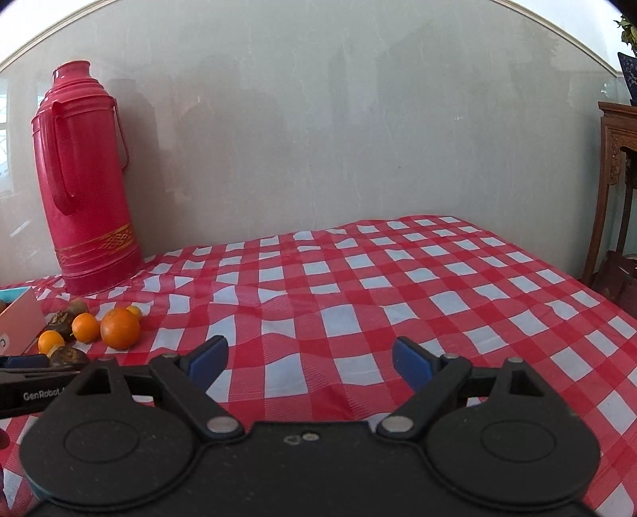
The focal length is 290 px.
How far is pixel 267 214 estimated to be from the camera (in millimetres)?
500

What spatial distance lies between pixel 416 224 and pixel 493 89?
36.5cm

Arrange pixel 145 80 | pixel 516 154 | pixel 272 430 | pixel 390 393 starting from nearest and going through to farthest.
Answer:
pixel 272 430, pixel 390 393, pixel 145 80, pixel 516 154

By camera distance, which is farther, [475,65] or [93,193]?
[475,65]

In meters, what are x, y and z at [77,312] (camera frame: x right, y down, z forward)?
(-0.276, 0.051, 0.268)

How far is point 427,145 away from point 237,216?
37.3cm

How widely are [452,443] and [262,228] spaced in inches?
19.13

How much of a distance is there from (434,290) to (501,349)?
107 mm

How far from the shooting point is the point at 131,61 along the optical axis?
351 millimetres

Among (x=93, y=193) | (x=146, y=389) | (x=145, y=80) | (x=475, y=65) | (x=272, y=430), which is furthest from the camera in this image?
(x=475, y=65)

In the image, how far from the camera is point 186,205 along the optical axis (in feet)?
1.548

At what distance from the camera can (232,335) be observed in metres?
0.249

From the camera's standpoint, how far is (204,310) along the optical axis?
287 millimetres

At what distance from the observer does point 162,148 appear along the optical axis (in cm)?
42.8

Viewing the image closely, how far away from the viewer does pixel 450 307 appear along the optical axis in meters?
0.258

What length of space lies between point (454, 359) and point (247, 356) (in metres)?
0.172

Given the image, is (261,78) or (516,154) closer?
(261,78)

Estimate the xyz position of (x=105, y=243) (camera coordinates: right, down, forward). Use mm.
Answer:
(-291, -37, 347)

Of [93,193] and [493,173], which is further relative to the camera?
[493,173]

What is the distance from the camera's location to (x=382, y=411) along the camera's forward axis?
0.535 ft

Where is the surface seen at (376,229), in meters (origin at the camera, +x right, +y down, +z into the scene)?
(0.109, -0.066, 0.481)

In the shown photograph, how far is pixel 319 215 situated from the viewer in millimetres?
515

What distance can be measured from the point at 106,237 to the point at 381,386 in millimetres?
394
